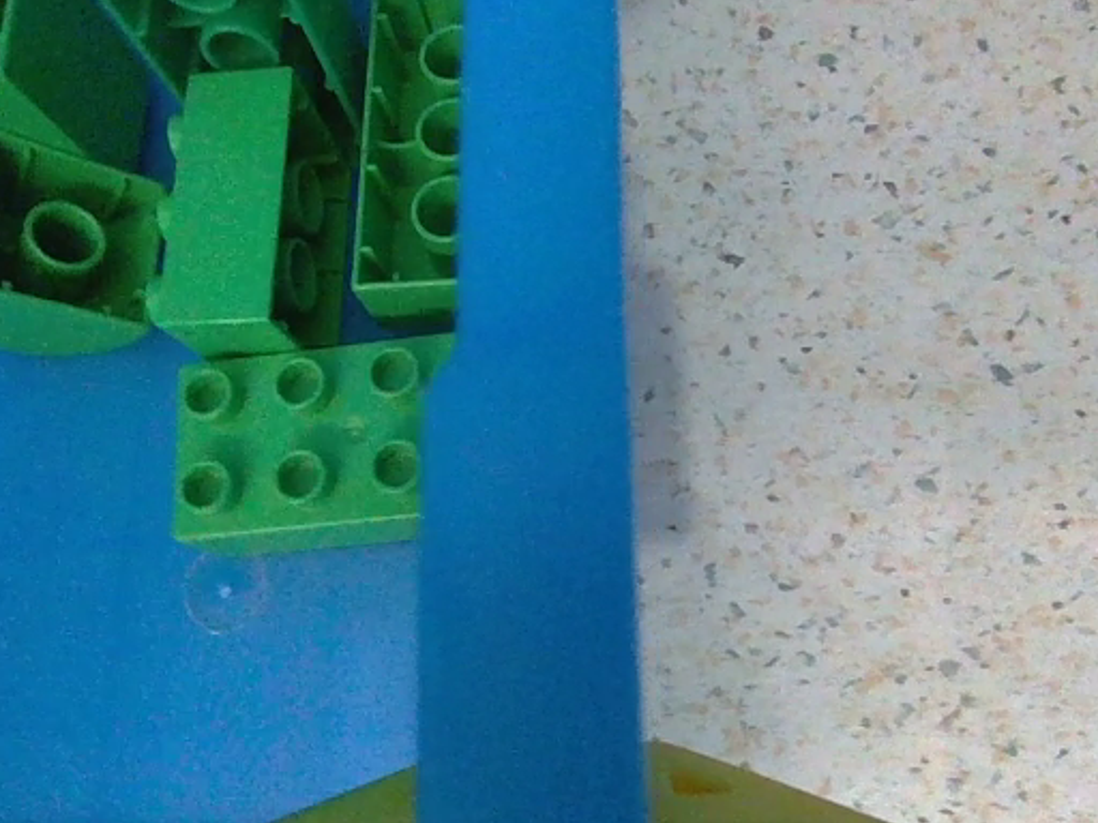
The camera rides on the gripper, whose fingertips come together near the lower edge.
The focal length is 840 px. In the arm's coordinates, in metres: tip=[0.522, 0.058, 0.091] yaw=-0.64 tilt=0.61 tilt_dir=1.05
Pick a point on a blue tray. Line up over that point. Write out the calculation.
Blue tray: pixel (104, 699)
Where the gripper would land: (569, 783)
Error right in the picture ≈ -0.092 m
Error up in the picture ≈ 0.003 m
Picture right, in the arm's axes = (cos(yaw), sin(yaw)) = (cos(-0.64), sin(-0.64)) = (0.802, -0.597)
Picture up, in the arm's axes = (-sin(yaw), cos(yaw)) = (0.597, 0.802)
Move = error right * picture right + error up * picture up = -0.092 * (0.802, -0.597) + 0.003 * (0.597, 0.802) = (-0.072, 0.057) m
New position = tip + move = (0.522, 0.058) + (-0.072, 0.057) = (0.450, 0.115) m
Distance to move = sqrt((-0.072)^2 + 0.057^2) = 0.092 m
Lined up before the move (within 0.02 m)? 0.092 >= 0.02, so no
